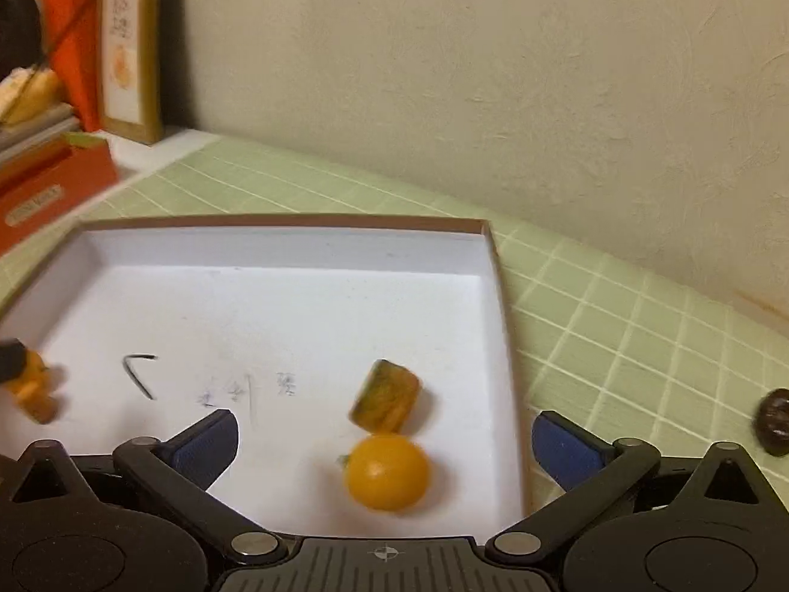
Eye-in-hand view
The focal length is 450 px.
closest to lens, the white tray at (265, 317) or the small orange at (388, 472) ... the small orange
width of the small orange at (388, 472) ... 35 mm
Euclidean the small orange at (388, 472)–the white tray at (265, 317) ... 146 mm
